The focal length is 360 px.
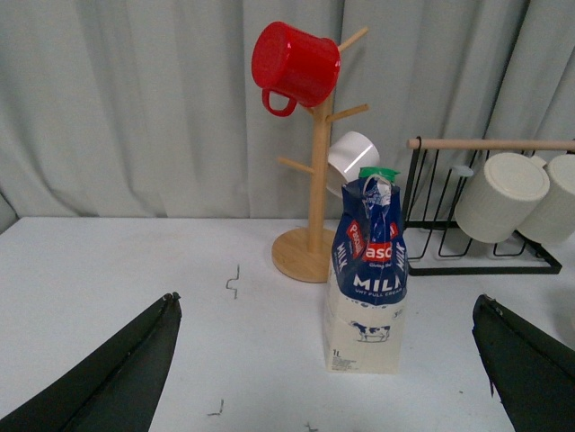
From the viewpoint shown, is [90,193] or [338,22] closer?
[338,22]

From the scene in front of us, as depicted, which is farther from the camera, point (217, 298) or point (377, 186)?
point (217, 298)

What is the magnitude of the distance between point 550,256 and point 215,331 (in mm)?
494

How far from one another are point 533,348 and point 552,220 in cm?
46.5

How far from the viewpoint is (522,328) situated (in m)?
0.084

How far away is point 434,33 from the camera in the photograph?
459 mm

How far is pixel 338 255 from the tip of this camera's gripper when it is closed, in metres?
0.251

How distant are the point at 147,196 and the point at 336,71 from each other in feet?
1.232

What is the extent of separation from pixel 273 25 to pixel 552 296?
48.7 cm

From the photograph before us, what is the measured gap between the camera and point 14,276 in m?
0.493

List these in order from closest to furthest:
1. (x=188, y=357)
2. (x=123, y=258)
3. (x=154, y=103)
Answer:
1. (x=188, y=357)
2. (x=154, y=103)
3. (x=123, y=258)

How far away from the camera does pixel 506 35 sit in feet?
1.533

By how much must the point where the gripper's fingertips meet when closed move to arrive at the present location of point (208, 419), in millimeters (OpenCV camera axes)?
(-82, 161, 227)

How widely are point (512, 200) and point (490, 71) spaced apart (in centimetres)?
19.7

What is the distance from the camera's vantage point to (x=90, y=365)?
70 millimetres

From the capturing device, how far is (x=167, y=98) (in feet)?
1.582

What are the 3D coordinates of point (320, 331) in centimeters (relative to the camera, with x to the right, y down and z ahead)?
(3.8, 12.9, 42.1)

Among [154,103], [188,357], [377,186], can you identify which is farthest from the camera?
[154,103]

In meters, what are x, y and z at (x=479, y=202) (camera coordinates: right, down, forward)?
(0.240, -0.023, 0.447)

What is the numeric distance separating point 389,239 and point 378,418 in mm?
179

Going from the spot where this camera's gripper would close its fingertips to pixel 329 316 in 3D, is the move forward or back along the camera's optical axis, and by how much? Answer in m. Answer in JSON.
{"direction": "forward", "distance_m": 0.259}

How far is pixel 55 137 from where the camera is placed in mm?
523

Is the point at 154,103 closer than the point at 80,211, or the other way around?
the point at 154,103

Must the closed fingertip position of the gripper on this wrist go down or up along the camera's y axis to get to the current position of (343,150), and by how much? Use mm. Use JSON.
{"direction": "up", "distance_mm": 115}

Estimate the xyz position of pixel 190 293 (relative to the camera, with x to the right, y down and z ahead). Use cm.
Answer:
(-12.7, 9.4, 47.0)

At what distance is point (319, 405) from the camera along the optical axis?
34.3 cm

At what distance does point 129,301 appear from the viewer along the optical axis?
1.501 ft
